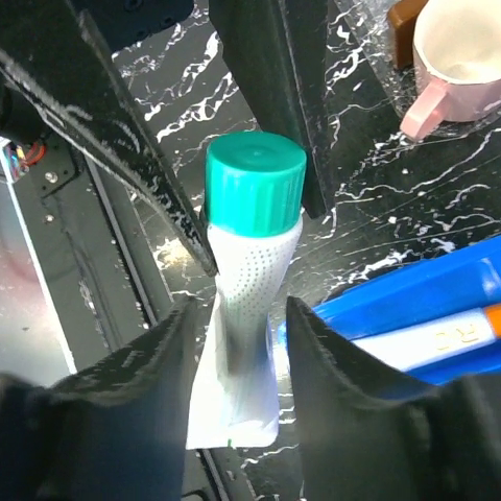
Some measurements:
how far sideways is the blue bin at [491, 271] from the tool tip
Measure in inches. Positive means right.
8.4
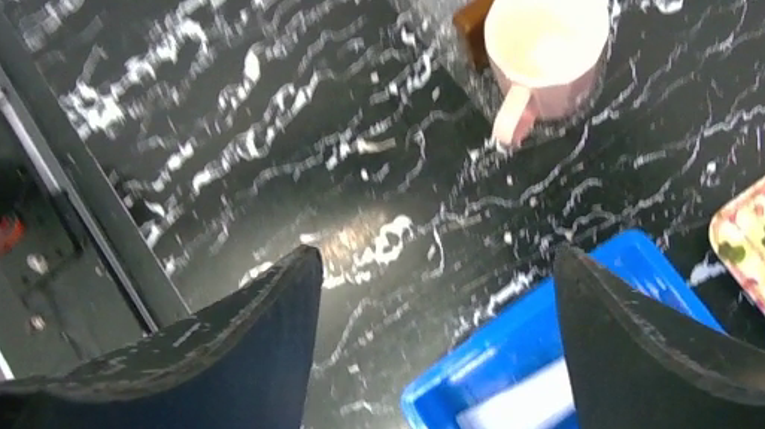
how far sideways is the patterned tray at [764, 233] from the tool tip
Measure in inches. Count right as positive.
9.8
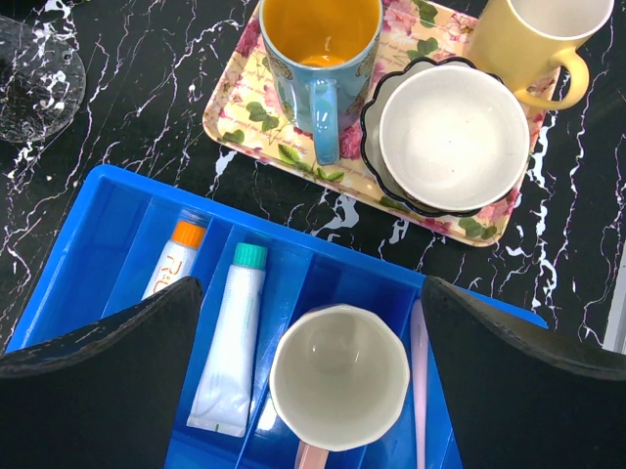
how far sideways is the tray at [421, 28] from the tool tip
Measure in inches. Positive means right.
4.3
